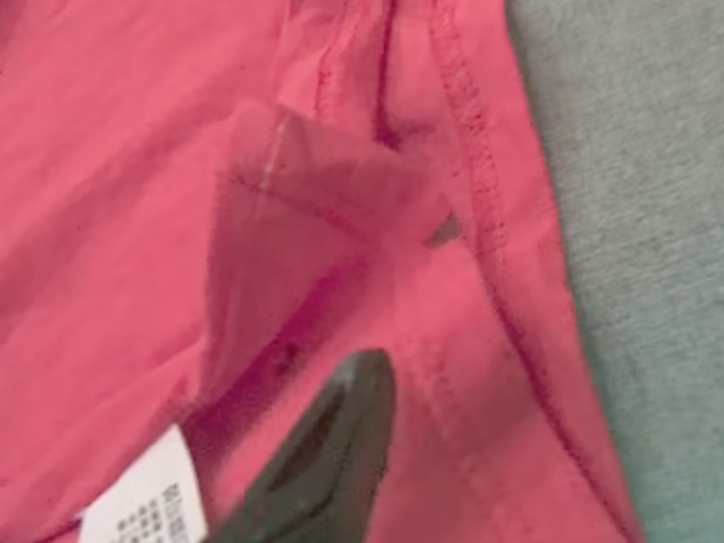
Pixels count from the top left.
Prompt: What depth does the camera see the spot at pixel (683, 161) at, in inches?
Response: About 6.1 in

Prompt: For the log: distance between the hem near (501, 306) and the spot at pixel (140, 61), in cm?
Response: About 11.8 cm

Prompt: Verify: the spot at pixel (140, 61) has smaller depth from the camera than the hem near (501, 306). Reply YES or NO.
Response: NO

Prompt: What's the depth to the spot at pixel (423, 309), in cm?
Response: About 15.1 cm

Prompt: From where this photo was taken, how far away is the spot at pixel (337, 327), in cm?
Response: About 16.1 cm

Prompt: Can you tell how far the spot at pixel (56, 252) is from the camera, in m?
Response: About 0.210 m

